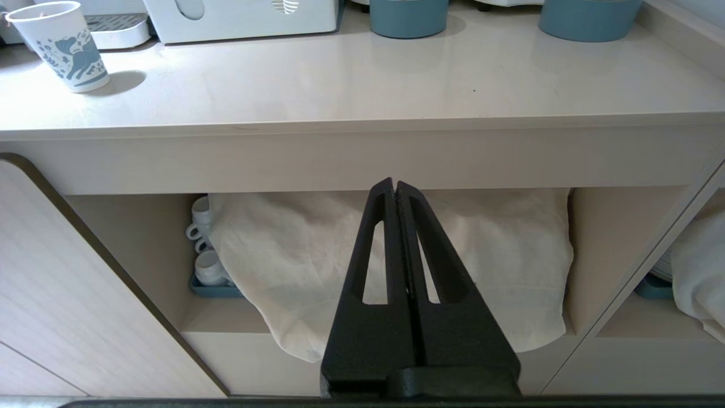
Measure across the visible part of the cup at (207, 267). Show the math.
True span: about 7.7 cm
Opposite edges: (200, 254), (218, 285)
Span in pixels = sqrt((218 - 200)^2 + (285 - 254)^2) = 36 px
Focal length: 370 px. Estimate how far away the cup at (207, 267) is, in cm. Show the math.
Distance = focal length * true span / span in pixels = 370 * 7.7 / 36 = 79.1 cm
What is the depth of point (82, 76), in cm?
46.5
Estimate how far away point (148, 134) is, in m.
0.411
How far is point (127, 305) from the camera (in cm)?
66.1
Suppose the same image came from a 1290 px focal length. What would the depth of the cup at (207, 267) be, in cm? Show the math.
Distance = focal length * true span / span in pixels = 1290 * 7.7 / 36 = 275.9 cm
